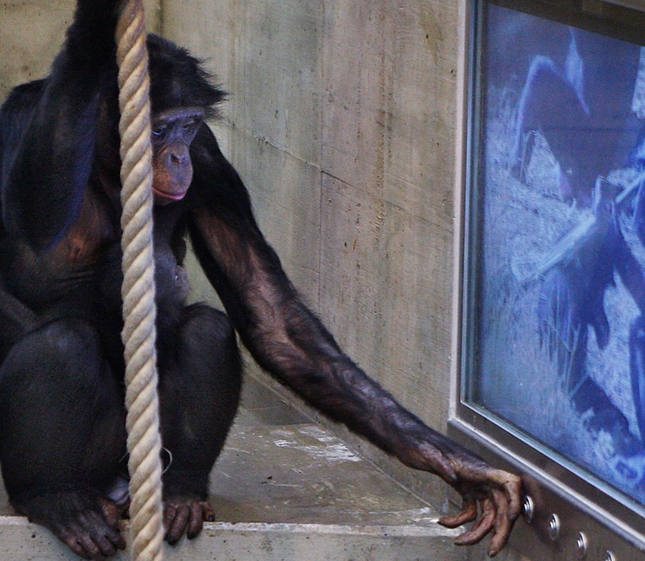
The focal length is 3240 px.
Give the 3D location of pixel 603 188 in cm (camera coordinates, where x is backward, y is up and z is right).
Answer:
(-675, 19, 59)

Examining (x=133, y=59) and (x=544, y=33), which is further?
(x=544, y=33)

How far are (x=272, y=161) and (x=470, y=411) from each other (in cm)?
303

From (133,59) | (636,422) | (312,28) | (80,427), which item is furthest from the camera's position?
(312,28)

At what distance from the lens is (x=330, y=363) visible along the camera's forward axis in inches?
316

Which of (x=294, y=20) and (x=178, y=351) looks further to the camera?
(x=294, y=20)

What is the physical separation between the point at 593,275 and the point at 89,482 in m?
1.73

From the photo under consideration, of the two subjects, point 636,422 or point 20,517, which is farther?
point 20,517

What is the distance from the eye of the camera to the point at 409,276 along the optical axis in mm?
8560

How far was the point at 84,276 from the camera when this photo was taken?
7.98 meters

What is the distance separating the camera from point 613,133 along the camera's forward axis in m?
6.63

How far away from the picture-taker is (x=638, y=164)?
21.2 feet

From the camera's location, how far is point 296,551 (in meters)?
8.08

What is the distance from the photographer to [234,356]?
8.14 m

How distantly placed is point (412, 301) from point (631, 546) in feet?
6.97

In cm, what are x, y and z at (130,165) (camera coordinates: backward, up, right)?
(-487, 17, -29)

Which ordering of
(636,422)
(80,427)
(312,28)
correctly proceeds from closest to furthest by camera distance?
(636,422) → (80,427) → (312,28)

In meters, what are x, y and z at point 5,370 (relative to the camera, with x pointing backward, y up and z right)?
(-7.69, -0.21, -0.75)

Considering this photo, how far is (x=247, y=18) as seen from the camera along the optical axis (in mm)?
11337

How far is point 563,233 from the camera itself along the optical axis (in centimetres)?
710

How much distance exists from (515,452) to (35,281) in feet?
4.37

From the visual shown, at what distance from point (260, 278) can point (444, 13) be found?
2.89 ft

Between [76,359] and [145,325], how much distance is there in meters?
2.75
